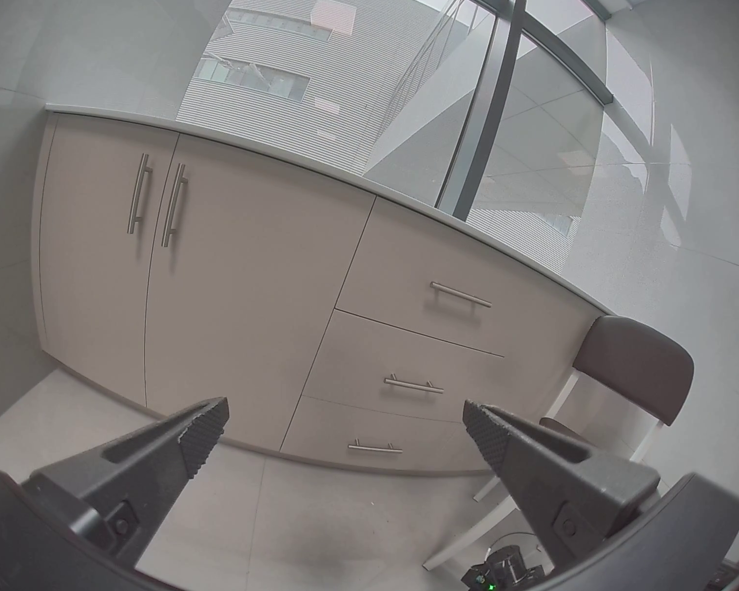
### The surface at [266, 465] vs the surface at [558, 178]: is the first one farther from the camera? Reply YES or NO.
NO

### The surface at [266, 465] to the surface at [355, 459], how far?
approx. 10.5 inches

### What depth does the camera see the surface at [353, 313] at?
approx. 18.9 inches

